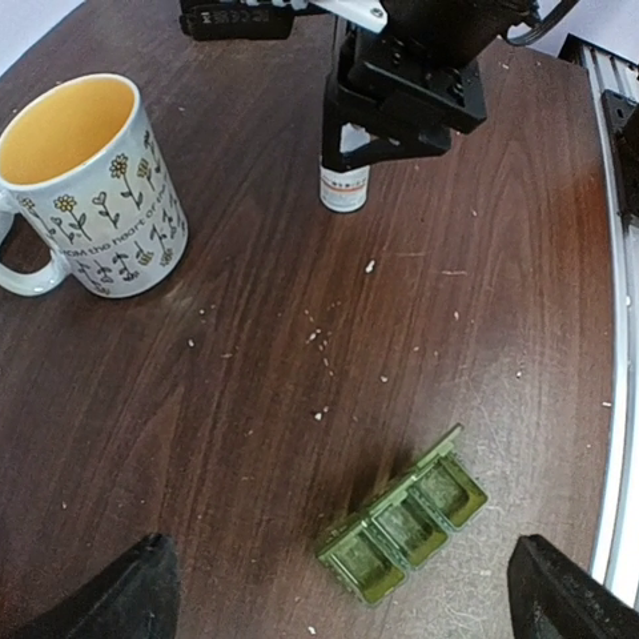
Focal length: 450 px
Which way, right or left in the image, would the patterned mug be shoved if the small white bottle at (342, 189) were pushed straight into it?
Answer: Left.
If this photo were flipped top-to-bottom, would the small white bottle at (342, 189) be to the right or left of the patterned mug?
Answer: Right.
